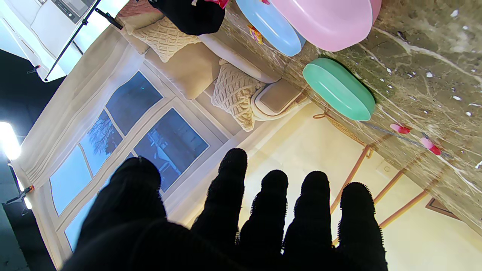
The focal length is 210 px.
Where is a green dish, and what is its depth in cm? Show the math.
Pixel: (332, 81)
Edge pixels: (311, 62), (370, 117)
Size in pixels = sqrt((370 - 311)^2 + (117 - 62)^2) = 81 px
True size: about 12.3 cm
Distance from the camera = focal length * true size / size in pixels = 210 * 12.3 / 81 = 31.9 cm
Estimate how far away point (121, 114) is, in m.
0.82
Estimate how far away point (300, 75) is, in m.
0.48
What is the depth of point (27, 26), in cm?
146.9
